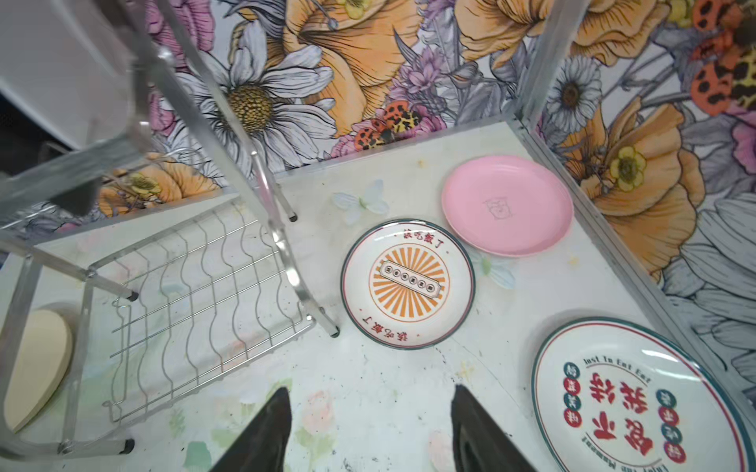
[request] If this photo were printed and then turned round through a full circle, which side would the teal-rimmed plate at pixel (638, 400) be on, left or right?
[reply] right
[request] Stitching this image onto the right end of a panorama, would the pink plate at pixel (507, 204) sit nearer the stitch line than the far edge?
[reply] no
